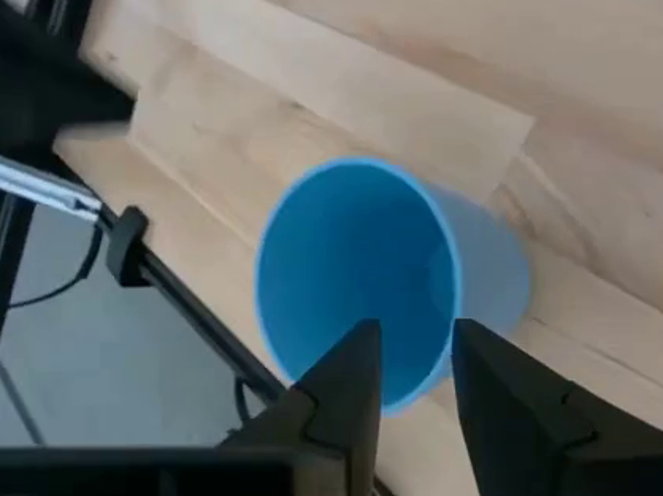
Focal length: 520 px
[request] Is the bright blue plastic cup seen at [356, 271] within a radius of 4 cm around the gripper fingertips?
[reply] No
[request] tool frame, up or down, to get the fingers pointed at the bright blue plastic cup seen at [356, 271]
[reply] Down
